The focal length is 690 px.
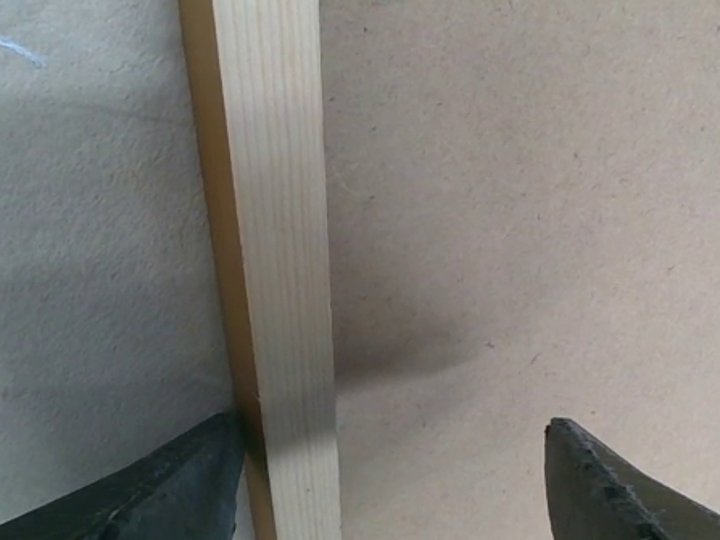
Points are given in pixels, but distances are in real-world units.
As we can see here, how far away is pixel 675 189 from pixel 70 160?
0.145m

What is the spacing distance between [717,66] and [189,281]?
135 mm

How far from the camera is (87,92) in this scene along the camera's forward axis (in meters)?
0.111

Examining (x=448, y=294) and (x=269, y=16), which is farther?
(x=448, y=294)

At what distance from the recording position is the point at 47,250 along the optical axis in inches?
4.68

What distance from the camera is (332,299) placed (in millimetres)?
145

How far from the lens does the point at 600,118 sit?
0.156 meters

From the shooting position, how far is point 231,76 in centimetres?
10.9

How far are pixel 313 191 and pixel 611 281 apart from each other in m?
0.098

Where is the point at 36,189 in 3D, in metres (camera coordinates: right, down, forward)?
(-0.050, -0.012, 0.114)

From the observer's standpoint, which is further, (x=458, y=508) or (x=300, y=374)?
(x=458, y=508)

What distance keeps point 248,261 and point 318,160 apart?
21 millimetres

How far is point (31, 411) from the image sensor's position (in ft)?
0.425

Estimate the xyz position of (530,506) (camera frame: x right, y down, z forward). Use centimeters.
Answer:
(5.5, 7.6, 21.4)

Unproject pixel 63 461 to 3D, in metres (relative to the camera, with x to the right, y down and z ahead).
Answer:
(-0.057, 0.037, 0.137)

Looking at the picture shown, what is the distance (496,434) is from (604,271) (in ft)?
0.178

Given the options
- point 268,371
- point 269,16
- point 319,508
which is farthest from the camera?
point 319,508

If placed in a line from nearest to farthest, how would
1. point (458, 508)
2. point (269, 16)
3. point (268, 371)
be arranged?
point (269, 16), point (268, 371), point (458, 508)

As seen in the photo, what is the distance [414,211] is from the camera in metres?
0.145

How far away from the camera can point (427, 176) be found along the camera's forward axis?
0.469ft

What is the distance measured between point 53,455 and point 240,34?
8.6 centimetres

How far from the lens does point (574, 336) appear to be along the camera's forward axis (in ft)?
0.614

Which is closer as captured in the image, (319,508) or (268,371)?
(268,371)
